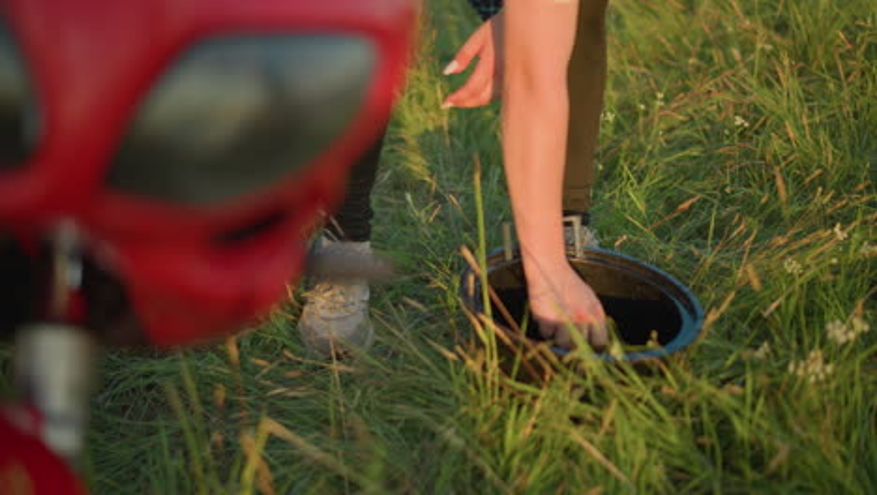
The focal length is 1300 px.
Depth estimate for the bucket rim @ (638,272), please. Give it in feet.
5.2 ft

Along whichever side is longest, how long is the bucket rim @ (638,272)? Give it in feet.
0.9 ft

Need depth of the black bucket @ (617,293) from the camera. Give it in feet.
5.3 ft

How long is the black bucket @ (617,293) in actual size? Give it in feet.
1.0 ft

